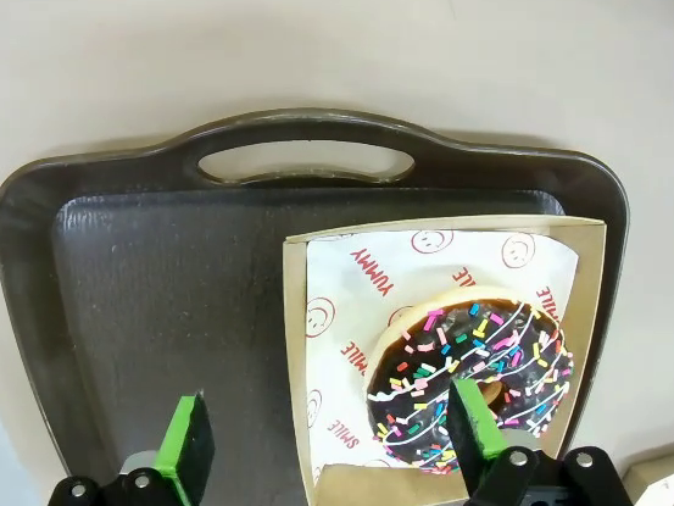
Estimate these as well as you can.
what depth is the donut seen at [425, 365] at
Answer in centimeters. 16.3 centimeters.
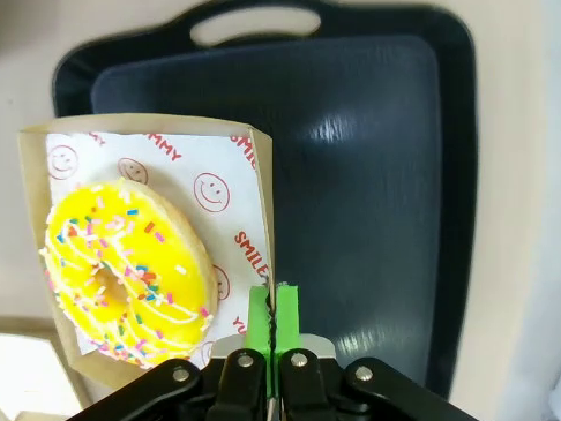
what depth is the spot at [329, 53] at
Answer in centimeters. 26.9 centimeters.
